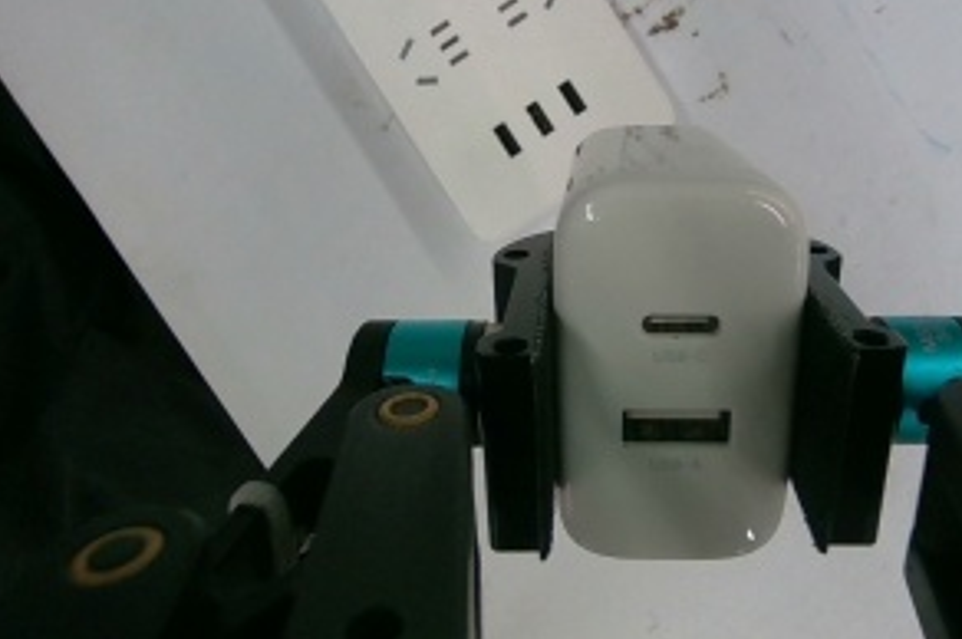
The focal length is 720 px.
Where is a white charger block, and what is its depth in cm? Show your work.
Pixel: (680, 242)
Opposite edges: (561, 342), (795, 342)
Span in pixels = 795 − 561 = 234 px
Real span ≈ 2.9 cm
Depth = focal length × real span ÷ span in pixels = 720 × 2.9 ÷ 234 = 8.9 cm
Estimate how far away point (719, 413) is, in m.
0.091
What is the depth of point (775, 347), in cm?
8.9
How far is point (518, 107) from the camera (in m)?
0.259
